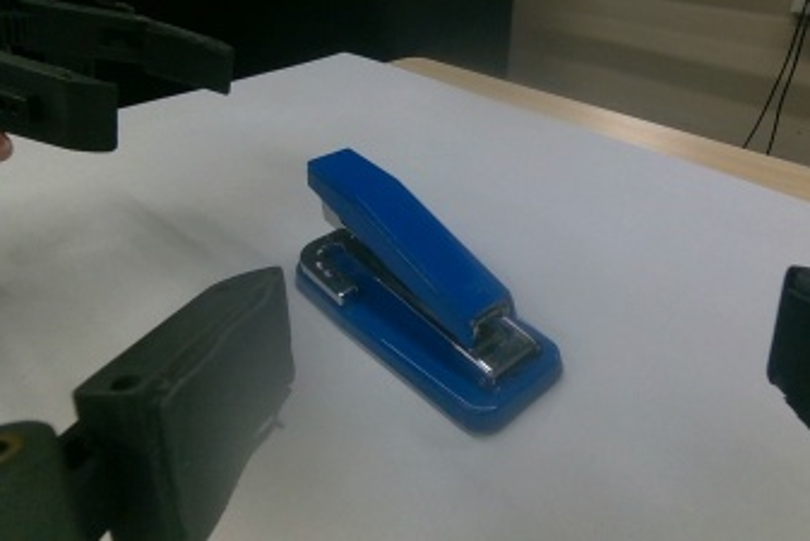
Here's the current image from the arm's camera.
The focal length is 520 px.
1. Would a ruler show the stapler located at (x=388, y=272) as wider than 75 mm? Write 1 for yes and 0 for no.
0
